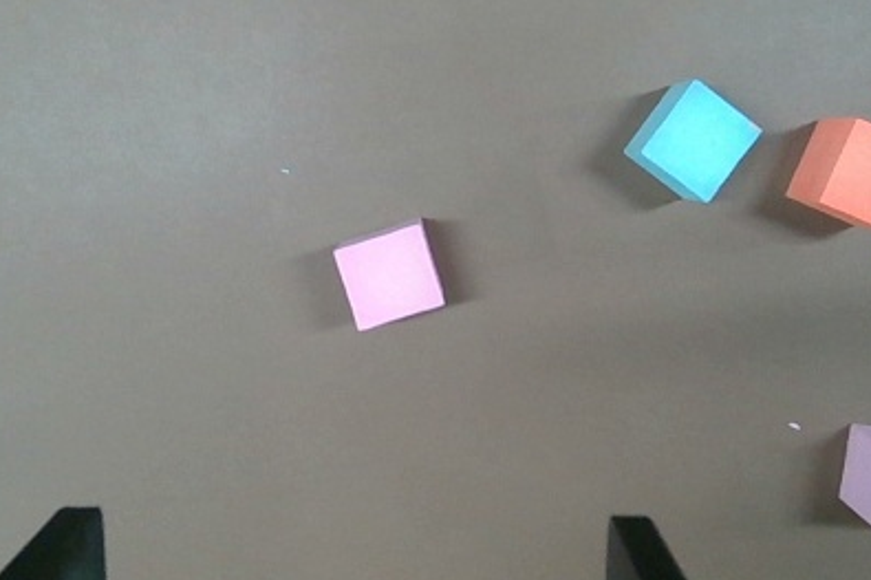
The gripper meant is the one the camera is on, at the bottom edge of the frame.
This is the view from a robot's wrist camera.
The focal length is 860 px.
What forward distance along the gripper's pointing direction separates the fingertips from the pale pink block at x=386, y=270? 0.426 metres.
